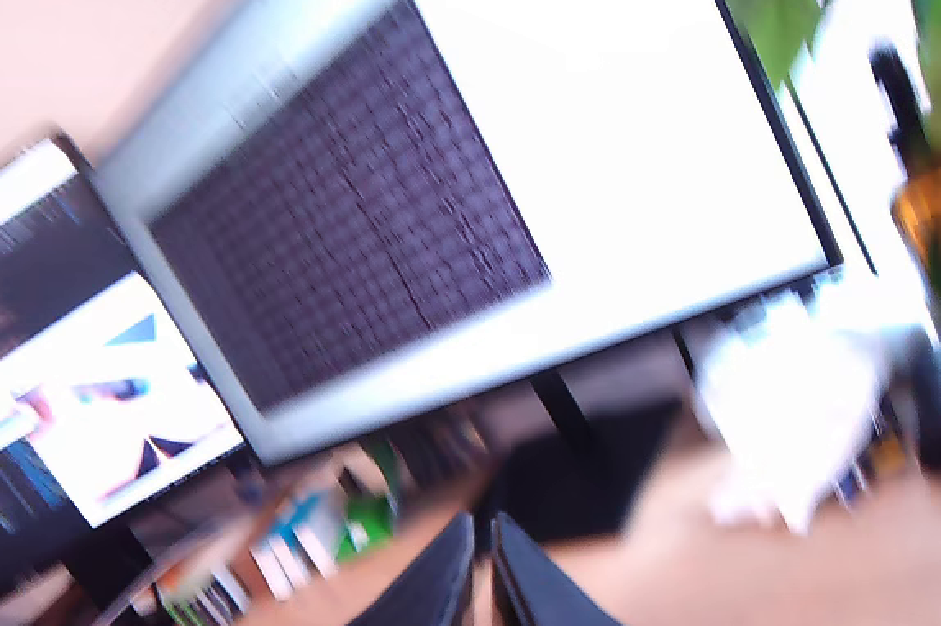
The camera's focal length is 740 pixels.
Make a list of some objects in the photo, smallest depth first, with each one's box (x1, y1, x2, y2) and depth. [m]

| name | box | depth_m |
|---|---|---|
| white plastic bag | [697, 295, 887, 534] | 0.456 |
| green object | [336, 495, 393, 564] | 0.768 |

